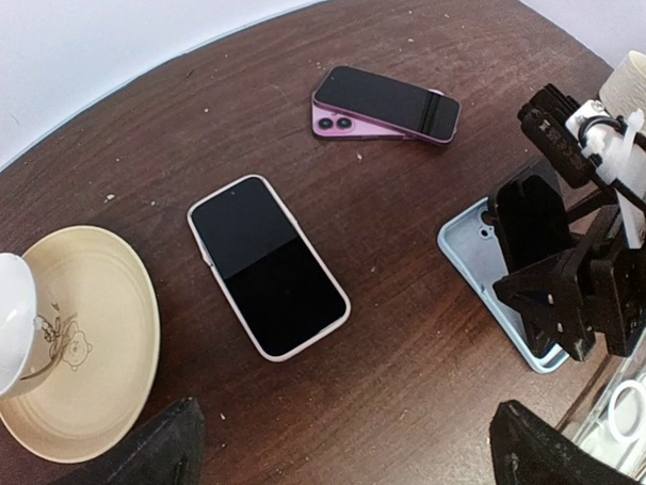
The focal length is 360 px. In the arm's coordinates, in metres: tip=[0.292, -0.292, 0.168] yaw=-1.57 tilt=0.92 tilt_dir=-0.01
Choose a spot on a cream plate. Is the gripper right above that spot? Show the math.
Cream plate: at (94, 287)
Where the gripper would land: (341, 422)
Error right in the image ≈ -0.217 m
Error up in the image ≈ 0.088 m
Image right, in the arm's axes = (cos(yaw), sin(yaw)) = (cos(-1.57), sin(-1.57)) = (0.001, -1.000)
Image up, in the arm's axes = (-sin(yaw), cos(yaw)) = (1.000, 0.001)
Move = error right × image right + error up × image up = -0.217 × (0.001, -1.000) + 0.088 × (1.000, 0.001) = (0.088, 0.217) m
Goal = tip + move = (0.292, -0.292) + (0.088, 0.217) = (0.380, -0.075) m
Distance to move = √(0.088² + 0.217²) = 0.234 m
Lined up (within 0.02 m)? 0.234 ≥ 0.02, so no
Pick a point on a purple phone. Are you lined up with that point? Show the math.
Purple phone: at (328, 125)
Where the gripper would land: (341, 422)
Error right in the image ≈ -0.017 m
Error up in the image ≈ 0.261 m
Image right, in the arm's axes = (cos(yaw), sin(yaw)) = (cos(-1.57), sin(-1.57)) = (0.001, -1.000)
Image up, in the arm's axes = (-sin(yaw), cos(yaw)) = (1.000, 0.001)
Move = error right × image right + error up × image up = -0.017 × (0.001, -1.000) + 0.261 × (1.000, 0.001) = (0.261, 0.017) m
Goal = tip + move = (0.292, -0.292) + (0.261, 0.017) = (0.553, -0.275) m
Distance to move = √(0.261² + 0.017²) = 0.262 m
Lined up (within 0.02 m)? 0.262 ≥ 0.02, so no
